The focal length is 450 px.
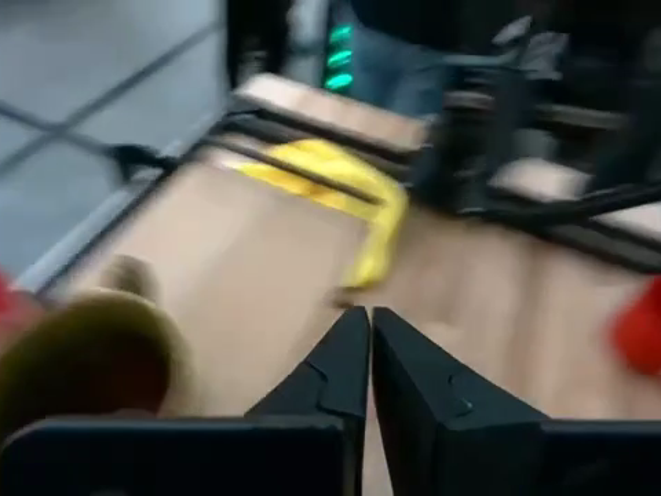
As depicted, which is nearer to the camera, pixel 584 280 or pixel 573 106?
pixel 573 106

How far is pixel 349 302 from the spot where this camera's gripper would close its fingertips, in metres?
0.45

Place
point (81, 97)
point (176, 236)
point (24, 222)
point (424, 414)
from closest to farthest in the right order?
point (424, 414)
point (176, 236)
point (24, 222)
point (81, 97)

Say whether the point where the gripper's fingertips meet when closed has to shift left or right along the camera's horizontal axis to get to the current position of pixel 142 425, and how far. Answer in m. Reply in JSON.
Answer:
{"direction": "left", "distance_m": 0.026}

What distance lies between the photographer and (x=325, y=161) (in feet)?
2.27

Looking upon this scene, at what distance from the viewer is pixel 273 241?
42.3 cm

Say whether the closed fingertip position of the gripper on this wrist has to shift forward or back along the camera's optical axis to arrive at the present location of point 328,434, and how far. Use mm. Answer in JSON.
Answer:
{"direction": "back", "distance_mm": 75}

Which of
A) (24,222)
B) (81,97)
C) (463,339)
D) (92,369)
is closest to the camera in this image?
(92,369)

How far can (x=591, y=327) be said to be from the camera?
562 millimetres

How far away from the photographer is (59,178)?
1.87 meters

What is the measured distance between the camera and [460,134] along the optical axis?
59.4 cm

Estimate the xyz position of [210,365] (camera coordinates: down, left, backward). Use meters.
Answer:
(0.088, 0.090, -0.332)

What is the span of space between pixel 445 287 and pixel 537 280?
134 millimetres

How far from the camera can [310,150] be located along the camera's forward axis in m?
0.71

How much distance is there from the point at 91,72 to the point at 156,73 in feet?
1.07

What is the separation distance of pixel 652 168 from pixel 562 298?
351 millimetres

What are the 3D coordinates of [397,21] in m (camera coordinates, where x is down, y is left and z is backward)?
(-0.504, -0.149, -0.989)

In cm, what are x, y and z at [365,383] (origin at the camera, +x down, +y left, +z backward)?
(2.1, -0.5, -6.8)

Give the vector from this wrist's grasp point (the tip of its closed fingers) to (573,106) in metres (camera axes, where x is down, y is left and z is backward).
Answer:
(-0.112, -0.147, -0.178)

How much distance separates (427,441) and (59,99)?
262.7 cm

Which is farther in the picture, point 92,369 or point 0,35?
point 0,35

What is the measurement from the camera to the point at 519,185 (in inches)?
26.91

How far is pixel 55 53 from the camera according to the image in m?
2.46

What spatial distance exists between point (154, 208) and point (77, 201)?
1603 millimetres

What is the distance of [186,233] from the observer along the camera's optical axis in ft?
1.38

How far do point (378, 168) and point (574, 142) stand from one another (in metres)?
0.44

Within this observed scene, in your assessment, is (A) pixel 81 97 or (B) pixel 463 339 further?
(A) pixel 81 97
